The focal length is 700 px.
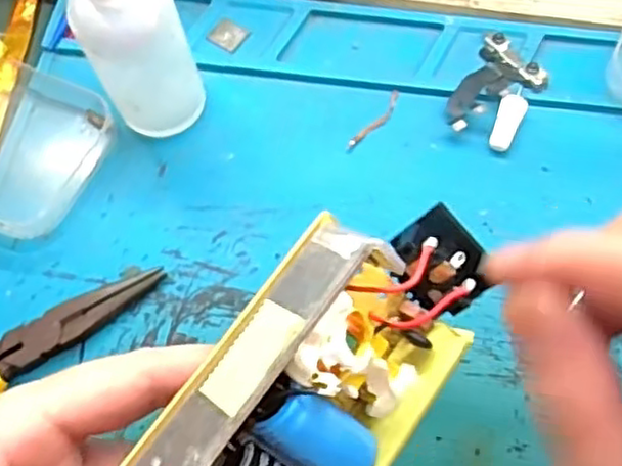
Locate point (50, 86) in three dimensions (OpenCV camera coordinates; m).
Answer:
(-0.106, -0.061, 0.305)

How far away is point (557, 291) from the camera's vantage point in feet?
0.49

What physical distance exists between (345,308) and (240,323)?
0.03 m

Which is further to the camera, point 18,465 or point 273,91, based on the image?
point 273,91

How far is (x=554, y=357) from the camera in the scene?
149 millimetres

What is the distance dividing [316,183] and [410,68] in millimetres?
66

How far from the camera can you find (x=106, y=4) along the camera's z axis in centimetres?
23.6

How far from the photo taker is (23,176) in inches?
11.32

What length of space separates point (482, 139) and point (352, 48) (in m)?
0.07

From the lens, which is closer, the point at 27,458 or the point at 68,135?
the point at 27,458

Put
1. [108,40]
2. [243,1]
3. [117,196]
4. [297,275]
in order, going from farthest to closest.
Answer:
[243,1], [117,196], [108,40], [297,275]

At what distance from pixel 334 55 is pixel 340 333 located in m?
0.16

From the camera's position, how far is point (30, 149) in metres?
0.29

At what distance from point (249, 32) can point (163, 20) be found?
0.07 metres

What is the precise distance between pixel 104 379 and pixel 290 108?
0.14 meters

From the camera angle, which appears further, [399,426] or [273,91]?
[273,91]

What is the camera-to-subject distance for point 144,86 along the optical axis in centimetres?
26.6

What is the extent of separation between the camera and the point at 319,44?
0.30 meters

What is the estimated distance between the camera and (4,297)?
0.27m

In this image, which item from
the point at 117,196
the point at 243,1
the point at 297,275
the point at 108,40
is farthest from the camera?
the point at 243,1

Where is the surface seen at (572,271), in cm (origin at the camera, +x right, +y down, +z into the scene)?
(5.7, 0.8, 14.8)

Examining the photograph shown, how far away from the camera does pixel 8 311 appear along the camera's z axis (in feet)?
0.87

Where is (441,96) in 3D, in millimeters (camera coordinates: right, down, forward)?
(54, -57, 287)
